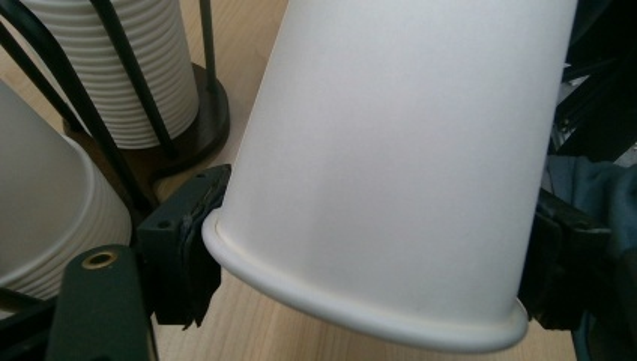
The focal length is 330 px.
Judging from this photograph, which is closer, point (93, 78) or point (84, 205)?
point (84, 205)

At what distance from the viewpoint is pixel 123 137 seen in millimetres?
198

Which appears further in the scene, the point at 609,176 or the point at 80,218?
the point at 609,176

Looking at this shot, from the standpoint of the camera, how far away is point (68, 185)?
0.127 metres

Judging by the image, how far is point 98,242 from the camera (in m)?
0.147

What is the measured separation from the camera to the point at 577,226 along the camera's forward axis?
6.6cm

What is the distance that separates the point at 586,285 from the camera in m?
0.068

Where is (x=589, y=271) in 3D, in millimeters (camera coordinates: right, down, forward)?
(56, 19, 67)

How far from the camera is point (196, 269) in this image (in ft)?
0.242

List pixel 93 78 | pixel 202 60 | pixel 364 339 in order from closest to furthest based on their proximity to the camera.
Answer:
pixel 93 78 < pixel 364 339 < pixel 202 60

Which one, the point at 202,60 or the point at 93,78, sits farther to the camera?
the point at 202,60

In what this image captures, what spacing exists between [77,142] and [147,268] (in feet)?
0.615

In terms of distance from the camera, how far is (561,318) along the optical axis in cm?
7.2

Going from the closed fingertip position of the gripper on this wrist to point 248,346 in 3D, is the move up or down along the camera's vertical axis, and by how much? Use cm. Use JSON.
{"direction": "down", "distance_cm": 8.0}

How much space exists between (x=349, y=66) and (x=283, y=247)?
3.5 centimetres

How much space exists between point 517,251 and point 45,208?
0.148 meters

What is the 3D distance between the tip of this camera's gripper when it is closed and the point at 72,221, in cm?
11.0

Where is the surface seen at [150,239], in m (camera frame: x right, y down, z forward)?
(-0.034, 0.012, 0.067)

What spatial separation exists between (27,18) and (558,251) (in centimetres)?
15.6

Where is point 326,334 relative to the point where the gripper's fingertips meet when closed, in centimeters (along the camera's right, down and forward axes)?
(-0.5, 7.7, 6.6)

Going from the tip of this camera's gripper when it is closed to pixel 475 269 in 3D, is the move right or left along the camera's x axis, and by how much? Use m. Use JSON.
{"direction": "right", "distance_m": 0.019}

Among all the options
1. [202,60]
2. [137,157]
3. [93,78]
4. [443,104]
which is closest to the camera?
[443,104]

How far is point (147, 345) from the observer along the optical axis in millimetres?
48

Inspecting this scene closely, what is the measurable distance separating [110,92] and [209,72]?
0.078 metres

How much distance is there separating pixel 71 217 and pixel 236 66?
190 mm

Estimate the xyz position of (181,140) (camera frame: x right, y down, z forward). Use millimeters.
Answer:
(-92, -27, 218)

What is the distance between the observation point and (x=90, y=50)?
0.148 meters
